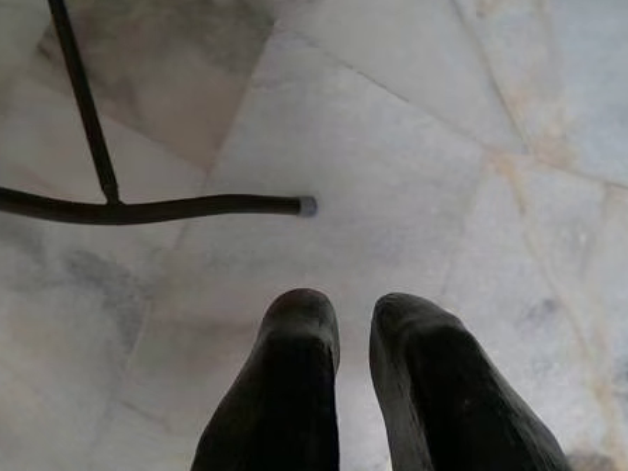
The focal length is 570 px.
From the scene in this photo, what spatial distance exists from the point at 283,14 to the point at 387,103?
0.212 m

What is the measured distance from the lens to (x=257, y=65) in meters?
0.825

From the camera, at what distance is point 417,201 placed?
0.743 m

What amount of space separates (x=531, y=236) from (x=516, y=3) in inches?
13.97

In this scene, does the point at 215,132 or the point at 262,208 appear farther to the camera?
the point at 215,132

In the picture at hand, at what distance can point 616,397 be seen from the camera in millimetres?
664

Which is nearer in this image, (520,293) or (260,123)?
(520,293)

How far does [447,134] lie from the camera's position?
77.3 centimetres

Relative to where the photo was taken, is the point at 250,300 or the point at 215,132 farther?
the point at 215,132

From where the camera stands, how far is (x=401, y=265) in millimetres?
716

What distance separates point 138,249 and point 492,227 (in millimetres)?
455

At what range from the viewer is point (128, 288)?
0.716 m

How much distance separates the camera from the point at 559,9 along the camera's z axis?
838mm

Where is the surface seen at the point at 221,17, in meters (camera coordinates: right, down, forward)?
(-0.139, -0.323, 0.860)

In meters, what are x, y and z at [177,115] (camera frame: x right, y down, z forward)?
(-0.194, -0.168, 0.809)

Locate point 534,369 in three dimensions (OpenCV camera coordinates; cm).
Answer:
(26.2, 15.9, 67.5)

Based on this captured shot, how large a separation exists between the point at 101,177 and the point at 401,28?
1.567ft

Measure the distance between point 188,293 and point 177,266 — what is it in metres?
0.039

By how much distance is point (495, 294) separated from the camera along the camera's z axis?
2.304 ft

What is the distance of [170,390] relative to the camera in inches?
26.53

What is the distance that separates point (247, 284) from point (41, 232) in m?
0.293
